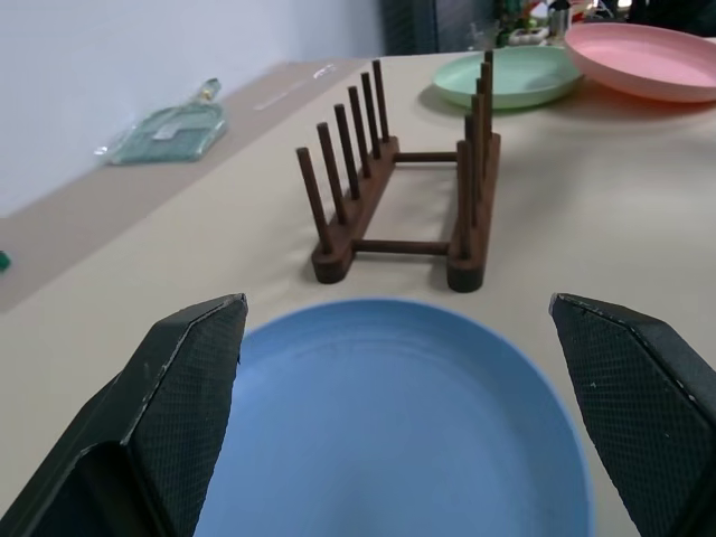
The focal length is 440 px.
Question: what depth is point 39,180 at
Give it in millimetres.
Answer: 533 millimetres

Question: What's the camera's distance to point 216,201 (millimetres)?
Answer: 445 millimetres

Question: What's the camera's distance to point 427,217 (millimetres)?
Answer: 360 millimetres

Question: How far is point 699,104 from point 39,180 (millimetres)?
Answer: 742 millimetres

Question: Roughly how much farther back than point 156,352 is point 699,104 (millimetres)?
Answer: 373 millimetres

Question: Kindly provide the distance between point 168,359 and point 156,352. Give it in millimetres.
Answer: 4 millimetres

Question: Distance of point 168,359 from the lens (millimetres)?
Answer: 68 millimetres

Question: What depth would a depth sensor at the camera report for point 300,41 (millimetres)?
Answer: 899 millimetres

